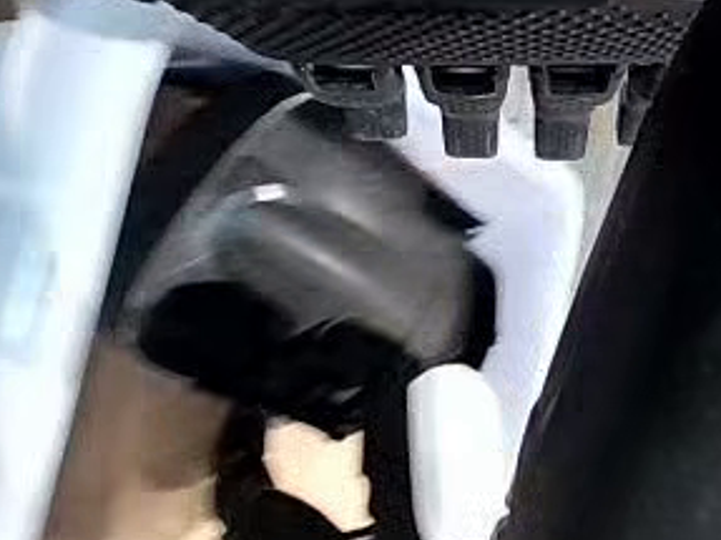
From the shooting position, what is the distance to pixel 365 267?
41.0 cm

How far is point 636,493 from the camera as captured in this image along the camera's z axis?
0.066 m

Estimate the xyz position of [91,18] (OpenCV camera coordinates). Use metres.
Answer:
(-0.068, -0.066, 0.216)

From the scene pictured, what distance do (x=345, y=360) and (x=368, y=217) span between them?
74mm

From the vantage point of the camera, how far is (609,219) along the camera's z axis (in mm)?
67

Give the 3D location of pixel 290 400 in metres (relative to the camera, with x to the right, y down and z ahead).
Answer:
(-0.032, 0.062, 0.396)

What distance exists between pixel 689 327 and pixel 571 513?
26 millimetres

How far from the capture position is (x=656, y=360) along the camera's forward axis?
0.196 feet

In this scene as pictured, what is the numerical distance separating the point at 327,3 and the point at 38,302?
18.1 centimetres

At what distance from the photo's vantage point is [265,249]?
376 millimetres

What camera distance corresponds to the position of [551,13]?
75 millimetres

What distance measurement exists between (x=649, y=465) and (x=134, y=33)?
0.642 feet

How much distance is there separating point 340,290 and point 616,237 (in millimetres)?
339

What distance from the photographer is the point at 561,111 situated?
13.8 cm

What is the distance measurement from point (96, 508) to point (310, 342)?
11.0 cm

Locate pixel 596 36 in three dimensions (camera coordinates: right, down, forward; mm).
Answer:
(27, -27, 84)

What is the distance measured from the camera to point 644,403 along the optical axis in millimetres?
62

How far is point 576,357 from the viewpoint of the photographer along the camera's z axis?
7.1 cm
